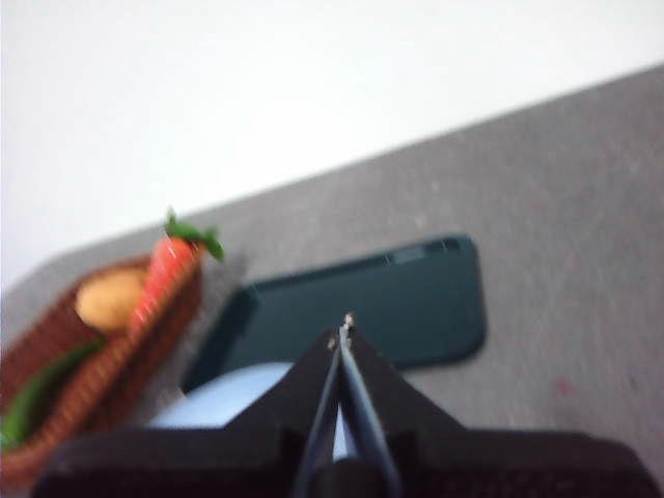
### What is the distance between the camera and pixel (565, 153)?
Approximately 51.8 cm.

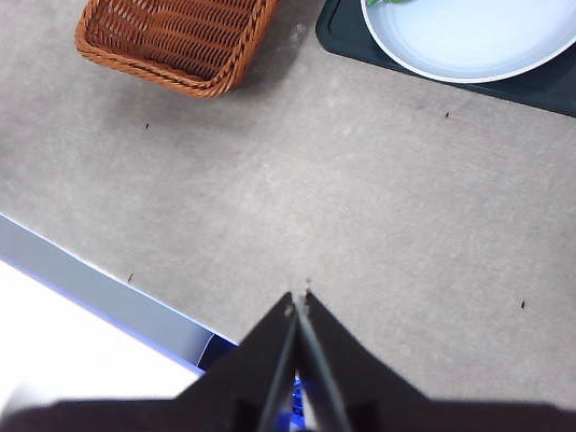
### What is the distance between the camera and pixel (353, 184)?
Approximately 42.5 cm.

